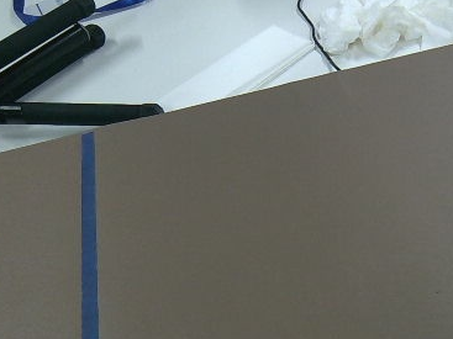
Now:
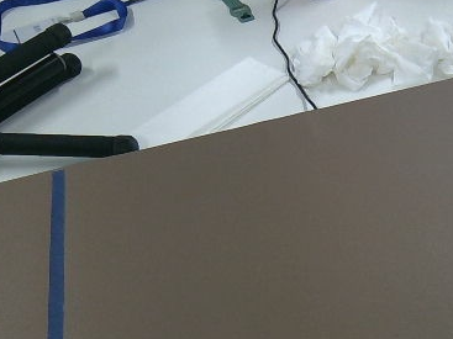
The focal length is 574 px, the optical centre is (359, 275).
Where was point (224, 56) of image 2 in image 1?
[247, 25]
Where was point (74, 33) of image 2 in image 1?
[97, 5]
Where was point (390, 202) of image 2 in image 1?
[426, 160]
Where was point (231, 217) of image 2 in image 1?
[263, 177]
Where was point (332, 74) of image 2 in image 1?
[359, 41]
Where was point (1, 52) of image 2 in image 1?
[24, 24]
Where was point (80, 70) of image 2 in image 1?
[104, 42]
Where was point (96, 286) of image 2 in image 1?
[129, 245]
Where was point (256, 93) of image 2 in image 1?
[281, 60]
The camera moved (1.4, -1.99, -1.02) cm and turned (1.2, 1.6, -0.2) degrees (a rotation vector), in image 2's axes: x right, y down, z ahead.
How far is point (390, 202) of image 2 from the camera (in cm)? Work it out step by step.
Match in image 1: (426, 160)
Lens distortion: small
With the camera's turn undone = (426, 160) rotated by (-1.2, -1.6, 0.2) degrees = (410, 173)
Disparity in y = 173 - 202 = -29 px
Pixels from centre = 173 - 275 = -102 px
Depth = (focal length * move down - pixels from centre * move ahead) / disparity = (574 * (-1.99) - (-102) * (-1.02)) / (-29) = (-1142.26 - 104.04) / (-29) = -1246.3 / (-29) = 43.0 cm
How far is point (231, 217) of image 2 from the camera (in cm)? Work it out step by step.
Match in image 1: (263, 177)
Lens distortion: small
With the camera's turn undone = (263, 177) rotated by (-1.2, -1.6, 0.2) degrees = (247, 189)
Disparity in y = 189 - 217 = -28 px
Pixels from centre = 189 - 275 = -86 px
Depth = (focal length * move down - pixels from centre * move ahead) / disparity = (574 * (-1.99) - (-86) * (-1.02)) / (-28) = (-1142.26 - 87.72) / (-28) = -1229.98 / (-28) = 43.9 cm
